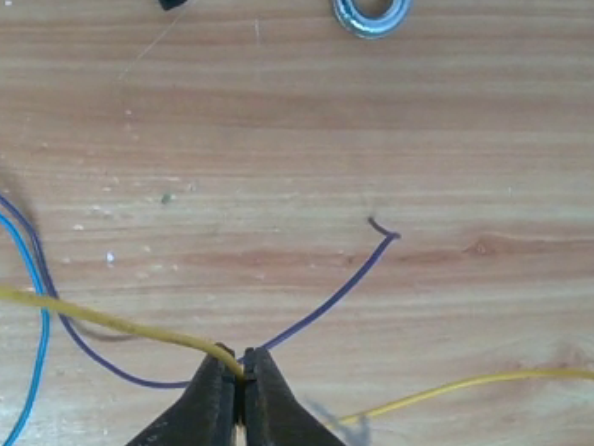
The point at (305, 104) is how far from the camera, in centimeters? approx. 22.7 cm
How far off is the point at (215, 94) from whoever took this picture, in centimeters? approx. 21.6 cm
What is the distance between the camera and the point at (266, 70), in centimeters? approx. 22.0 cm
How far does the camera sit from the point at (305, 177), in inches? approx. 9.1 in
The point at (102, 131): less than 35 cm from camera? yes
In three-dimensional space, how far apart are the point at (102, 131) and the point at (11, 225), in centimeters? approx. 4.1 cm
